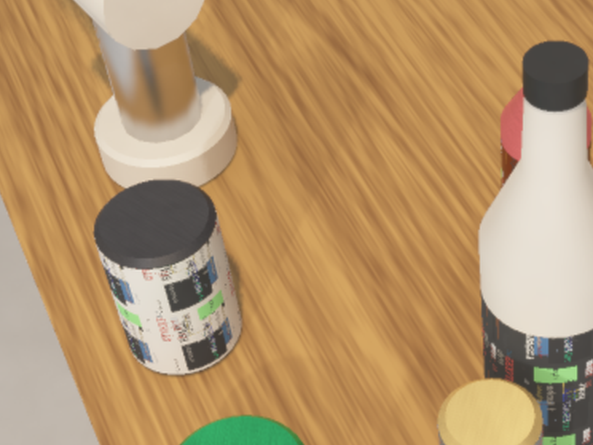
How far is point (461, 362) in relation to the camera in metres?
0.918

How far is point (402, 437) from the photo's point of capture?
2.901 feet

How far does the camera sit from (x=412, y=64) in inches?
44.22

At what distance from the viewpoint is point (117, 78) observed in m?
1.010

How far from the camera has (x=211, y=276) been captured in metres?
0.890

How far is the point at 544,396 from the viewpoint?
30.31 inches

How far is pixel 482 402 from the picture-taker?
0.730 meters

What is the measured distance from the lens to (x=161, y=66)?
3.269ft
